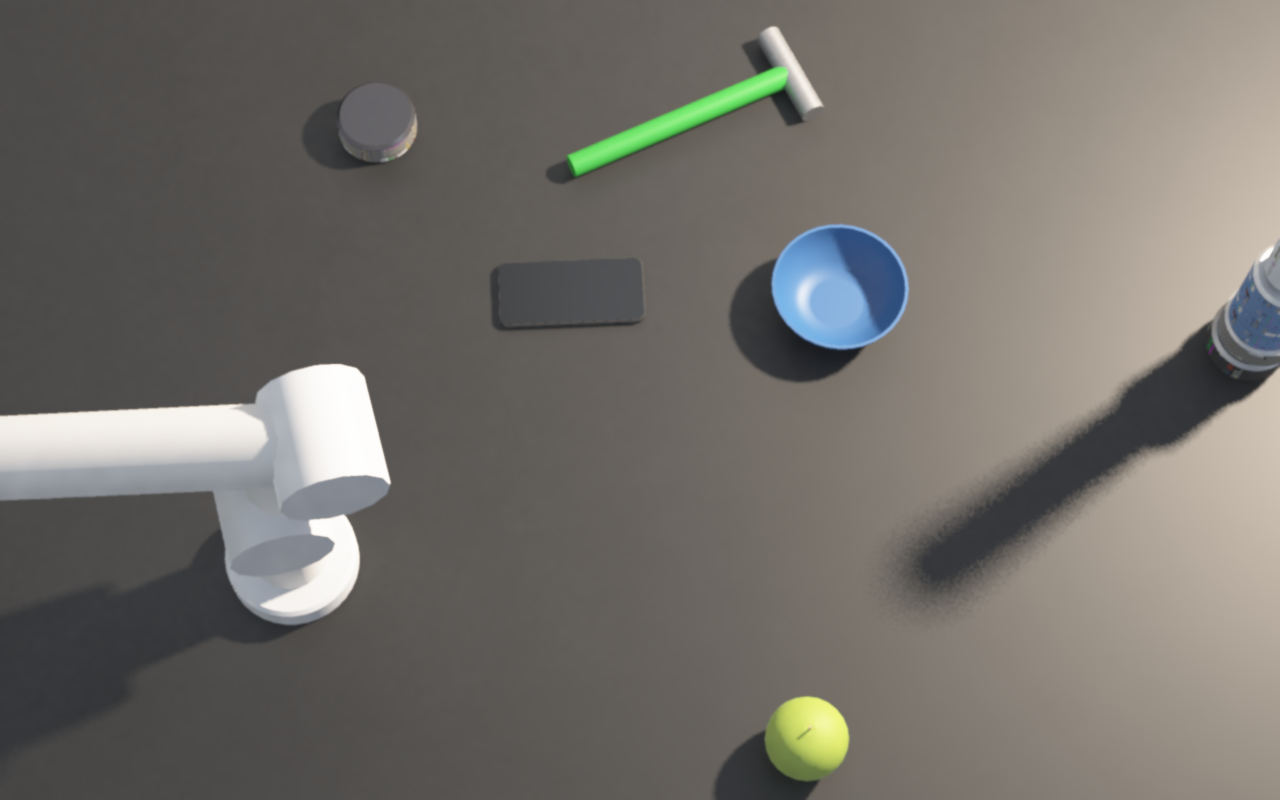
[request] Depth reading at the hammer at pixel (710, 107)? Reply in plain English.
[reply] I'd estimate 260 cm.
[request] Where along the depth axis is the can at pixel (376, 122), counting from the camera? Reply in plain English.
[reply] 258 cm from the camera.
[request] What's the straight distance from the hammer at pixel (710, 107) over to point (881, 258)? Reply in plain English.
[reply] Looks like 26 cm.
